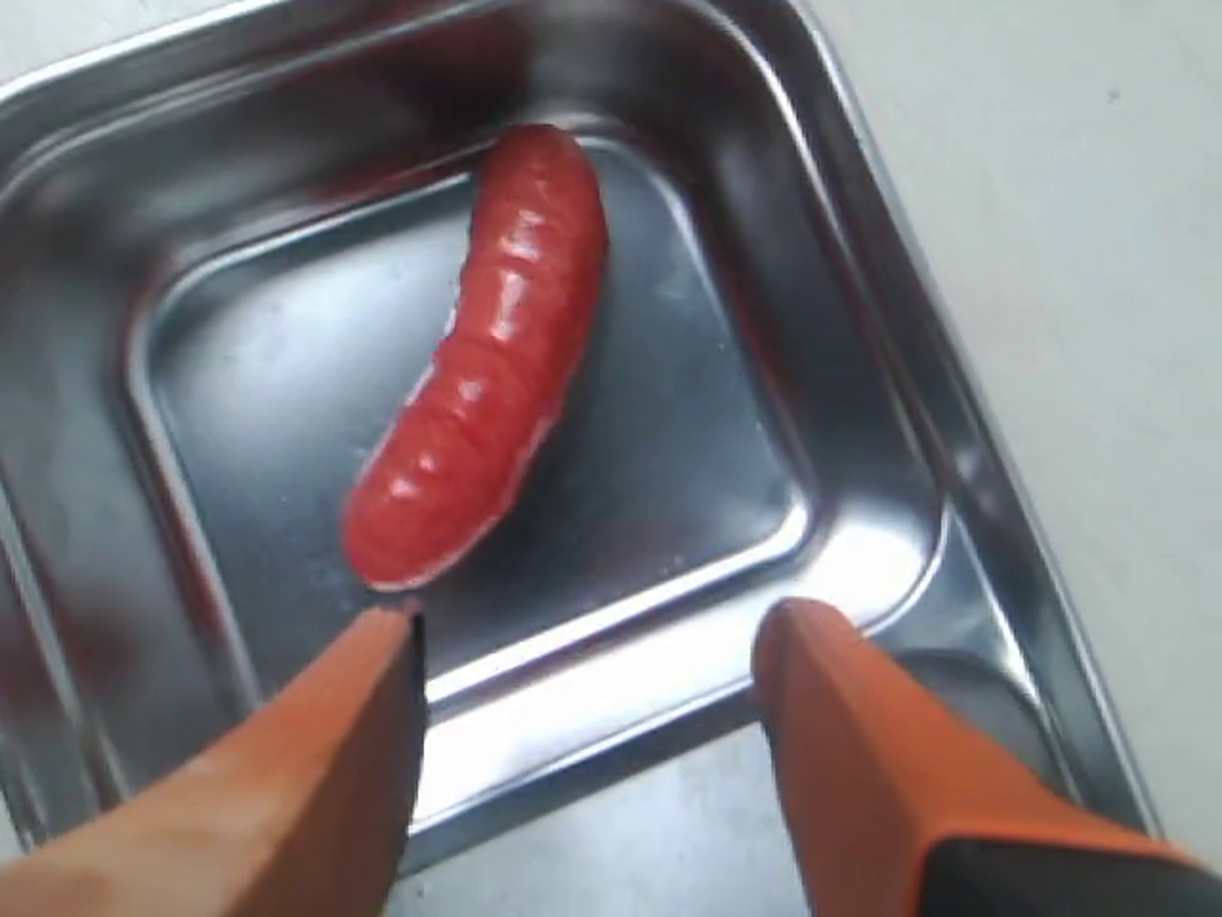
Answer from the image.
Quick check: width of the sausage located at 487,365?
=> 26 mm.
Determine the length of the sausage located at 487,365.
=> 91 mm.
